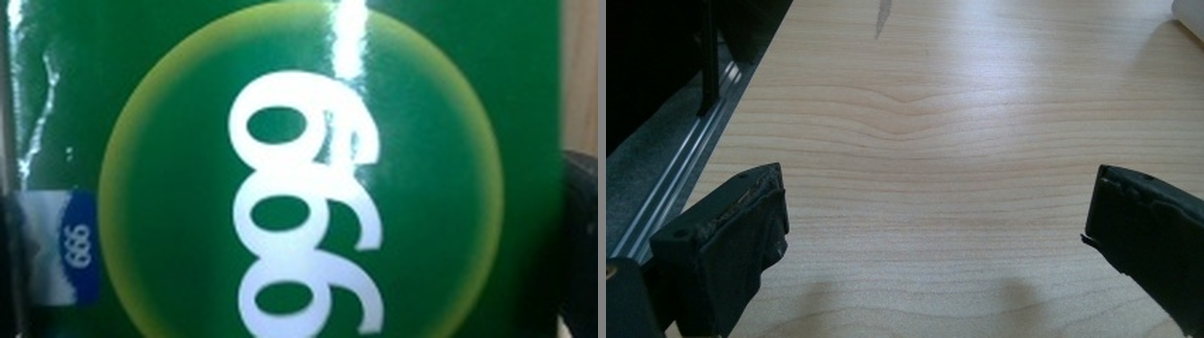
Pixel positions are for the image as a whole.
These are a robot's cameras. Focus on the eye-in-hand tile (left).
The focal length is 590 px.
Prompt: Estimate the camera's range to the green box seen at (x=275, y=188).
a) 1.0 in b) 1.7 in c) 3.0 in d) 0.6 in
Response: c

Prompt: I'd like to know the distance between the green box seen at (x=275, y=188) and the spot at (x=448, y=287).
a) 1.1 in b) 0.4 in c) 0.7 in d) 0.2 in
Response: a

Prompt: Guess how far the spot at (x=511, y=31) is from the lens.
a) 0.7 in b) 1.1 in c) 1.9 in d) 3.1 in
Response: d

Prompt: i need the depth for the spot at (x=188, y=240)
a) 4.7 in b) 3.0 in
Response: b

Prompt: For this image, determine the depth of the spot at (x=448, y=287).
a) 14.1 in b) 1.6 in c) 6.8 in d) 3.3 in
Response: d

